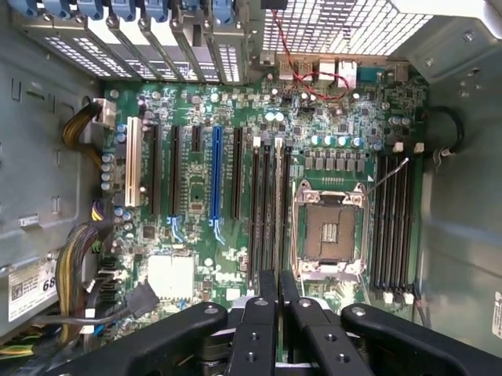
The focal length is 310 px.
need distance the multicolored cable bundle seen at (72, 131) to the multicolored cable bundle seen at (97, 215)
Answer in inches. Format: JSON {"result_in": 3.0}
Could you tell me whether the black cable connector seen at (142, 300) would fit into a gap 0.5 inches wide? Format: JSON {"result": false}
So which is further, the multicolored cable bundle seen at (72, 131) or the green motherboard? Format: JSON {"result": "green motherboard"}
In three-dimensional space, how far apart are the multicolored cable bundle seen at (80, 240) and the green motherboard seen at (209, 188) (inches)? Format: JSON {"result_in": 4.9}
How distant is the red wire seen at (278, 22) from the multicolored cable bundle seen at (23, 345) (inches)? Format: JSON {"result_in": 12.6}
